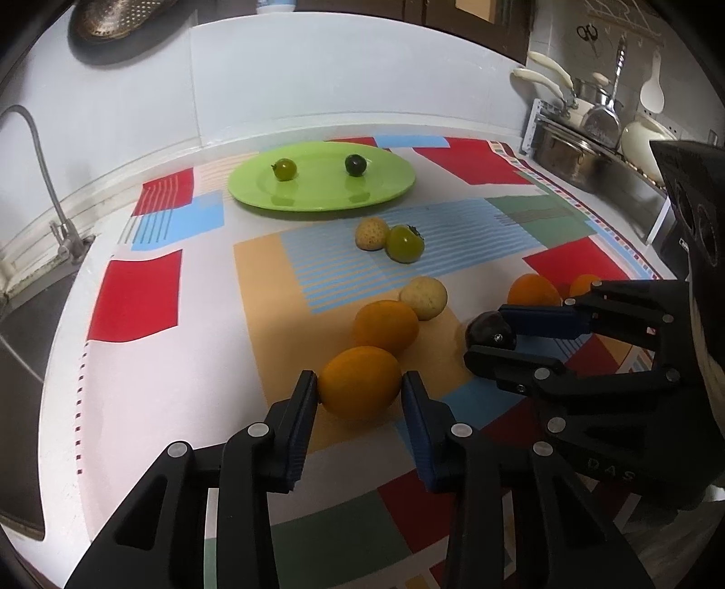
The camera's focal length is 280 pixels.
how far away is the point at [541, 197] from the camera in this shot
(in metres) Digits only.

0.352

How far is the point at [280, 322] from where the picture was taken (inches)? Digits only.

6.6

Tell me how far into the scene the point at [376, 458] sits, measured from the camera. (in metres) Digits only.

0.117

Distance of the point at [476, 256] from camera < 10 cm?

No

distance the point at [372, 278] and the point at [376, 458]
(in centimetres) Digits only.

12.1

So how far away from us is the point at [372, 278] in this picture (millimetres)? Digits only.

197

